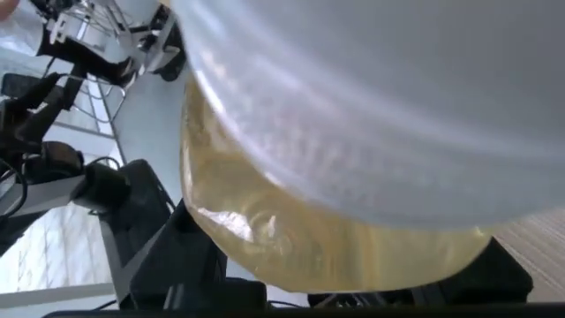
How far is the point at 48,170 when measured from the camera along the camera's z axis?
0.472 m

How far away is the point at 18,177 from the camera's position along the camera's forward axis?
44.8cm

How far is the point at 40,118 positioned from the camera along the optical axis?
0.446 m

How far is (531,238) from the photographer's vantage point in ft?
0.877

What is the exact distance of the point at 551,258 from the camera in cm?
25.6

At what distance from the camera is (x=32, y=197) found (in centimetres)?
46.3

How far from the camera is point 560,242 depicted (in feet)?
0.837

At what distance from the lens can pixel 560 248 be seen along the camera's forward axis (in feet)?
0.834
